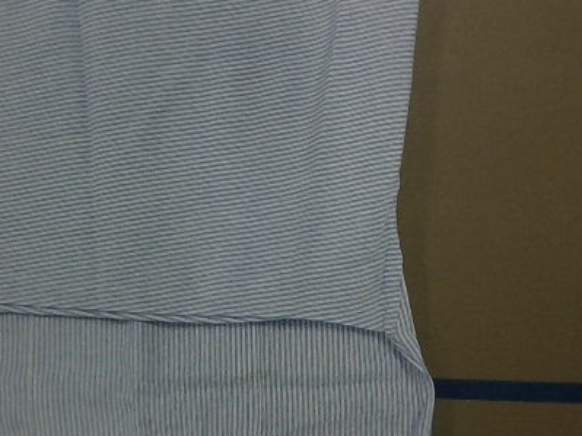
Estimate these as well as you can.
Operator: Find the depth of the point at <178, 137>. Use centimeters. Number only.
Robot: 33.9
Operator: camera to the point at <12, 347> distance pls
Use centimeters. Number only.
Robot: 32.8
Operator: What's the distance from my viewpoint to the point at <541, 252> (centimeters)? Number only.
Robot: 34.3
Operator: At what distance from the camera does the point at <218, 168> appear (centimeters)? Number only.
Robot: 33.9
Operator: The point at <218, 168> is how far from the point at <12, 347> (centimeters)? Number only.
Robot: 13.7
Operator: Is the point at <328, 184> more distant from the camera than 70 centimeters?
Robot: No
